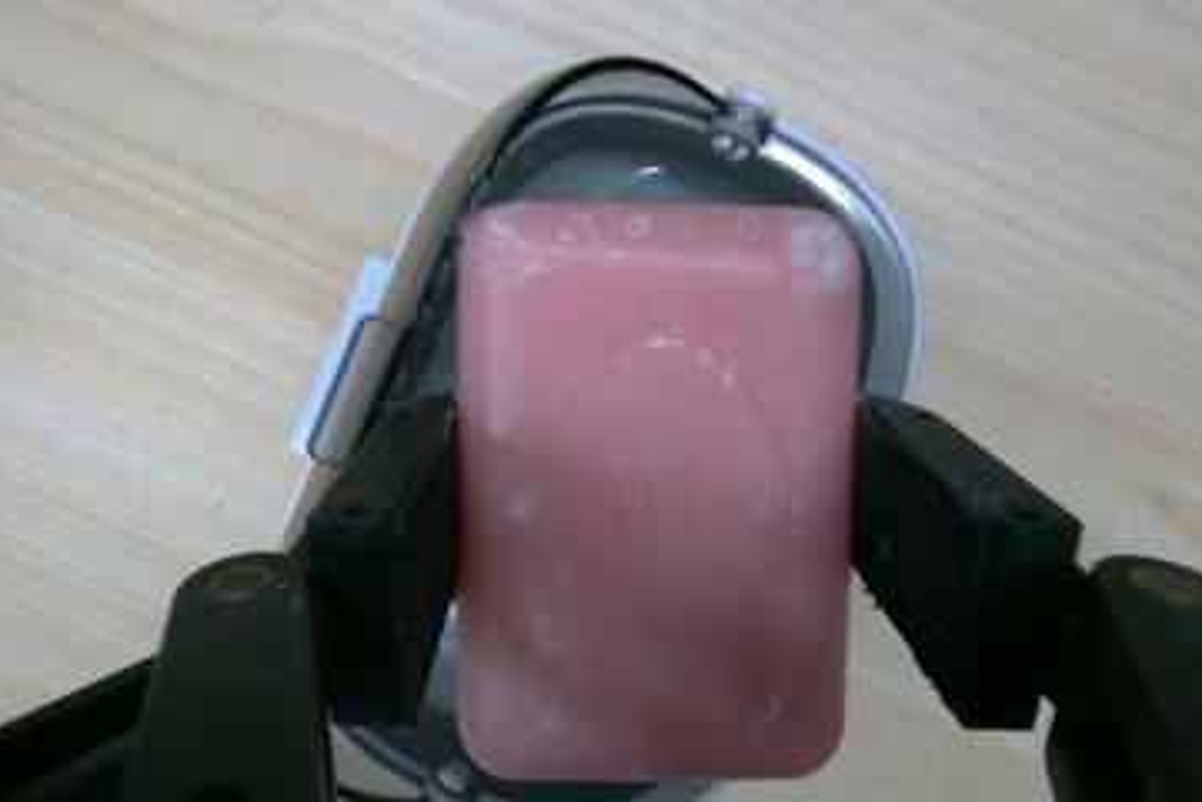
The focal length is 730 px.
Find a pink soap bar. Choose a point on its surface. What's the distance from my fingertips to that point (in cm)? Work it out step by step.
Where the fingertips would meet: at (647, 443), depth: about 11.2 cm
Pink soap bar: at (656, 319), depth: about 8.6 cm
Forward = object depth - fingertip depth = 8.6 - 11.2 = -2.6 cm
Right of the fingertips: about -0.1 cm
Down from the fingertips: about -1.6 cm
Total distance = sqrt(forward^2 + right^2 + down^2) = sqrt((-2.6)^2 + (-0.1)^2 + (-1.6)^2) = 3.1 cm
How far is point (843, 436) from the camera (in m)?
0.090
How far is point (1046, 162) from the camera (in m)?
0.168
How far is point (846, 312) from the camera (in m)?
0.089
